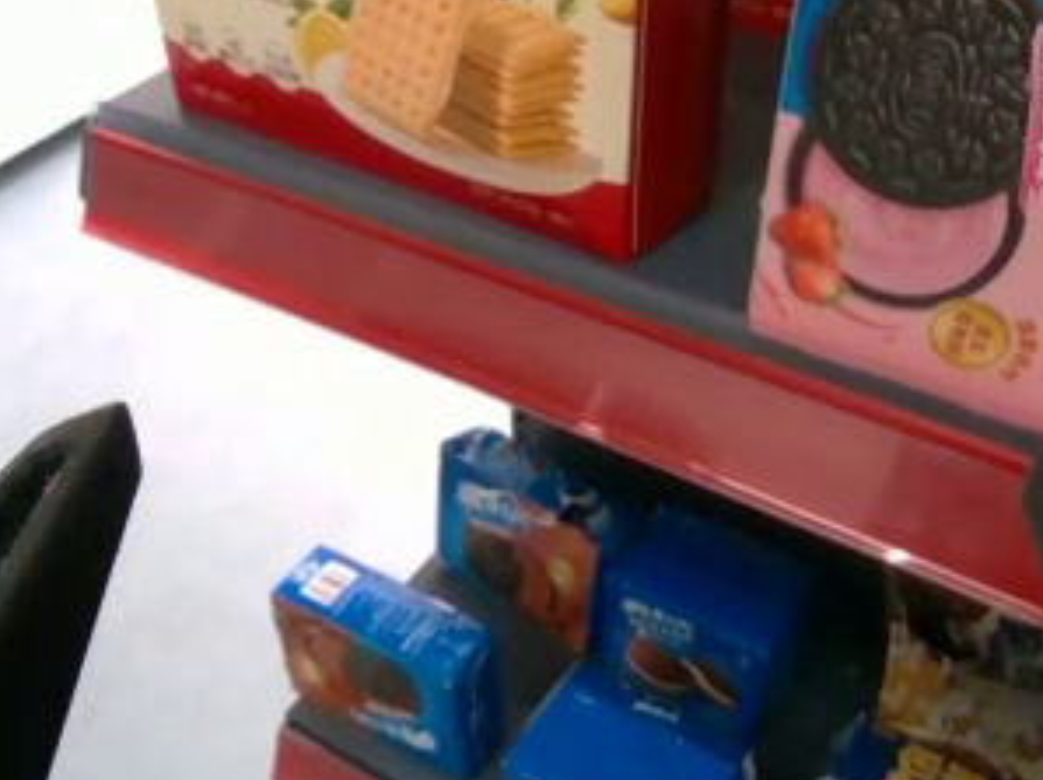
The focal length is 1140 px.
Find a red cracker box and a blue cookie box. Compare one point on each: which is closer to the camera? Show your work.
Red cracker box: at (456, 29), depth ~ 31.7 cm
Blue cookie box: at (705, 592), depth ~ 65.3 cm
Compare the depths: 31.7 < 65.3
Answer: red cracker box
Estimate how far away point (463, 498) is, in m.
0.721
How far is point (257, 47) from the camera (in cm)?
36.8
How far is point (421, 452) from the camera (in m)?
1.565
